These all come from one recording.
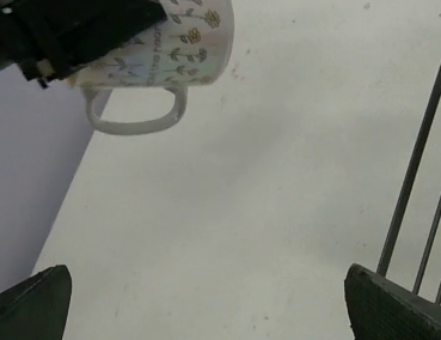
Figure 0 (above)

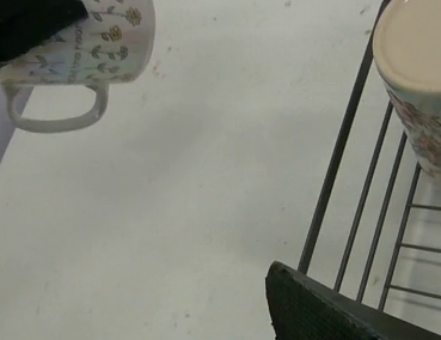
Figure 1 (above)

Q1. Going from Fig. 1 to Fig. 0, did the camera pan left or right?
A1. left

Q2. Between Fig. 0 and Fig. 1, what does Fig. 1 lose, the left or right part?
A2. left

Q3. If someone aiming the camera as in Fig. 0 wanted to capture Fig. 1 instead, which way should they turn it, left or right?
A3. right

